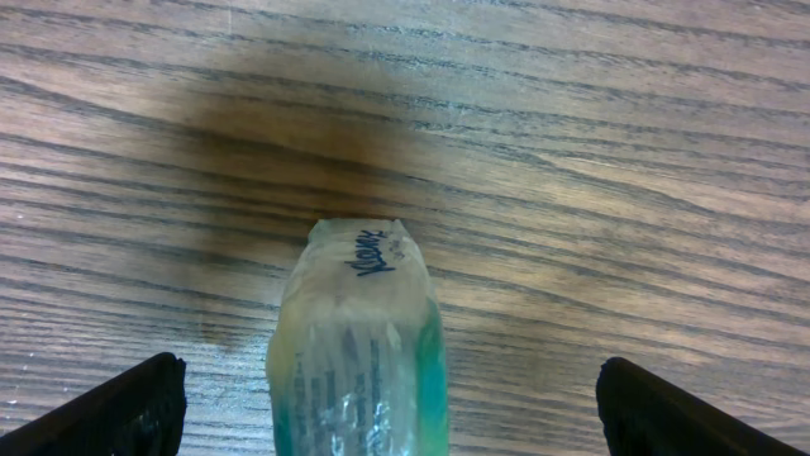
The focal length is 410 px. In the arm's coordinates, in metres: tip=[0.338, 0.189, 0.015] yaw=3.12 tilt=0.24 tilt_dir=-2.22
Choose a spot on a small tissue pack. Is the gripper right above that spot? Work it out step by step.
Small tissue pack: pixel (361, 342)
Where the gripper would land: (390, 332)
Error right in the image ≈ -0.010 m
Error up in the image ≈ 0.025 m, after correcting for the viewing angle (in raw pixels, the point is below the landing spot)
Image right, in the arm's axes = (cos(yaw), sin(yaw)) = (cos(3.12), sin(3.12)) = (-1.000, 0.022)
Image up, in the arm's axes = (-sin(yaw), cos(yaw)) = (-0.022, -1.000)
Move = error right × image right + error up × image up = -0.010 × (-1.000, 0.022) + 0.025 × (-0.022, -1.000) = (0.009, -0.025) m
New position = tip + move = (0.338, 0.189) + (0.009, -0.025) = (0.347, 0.164) m
Distance to move = √(0.009² + (-0.025)²) = 0.027 m
Lined up (within 0.02 m)? 0.027 ≥ 0.02, so no
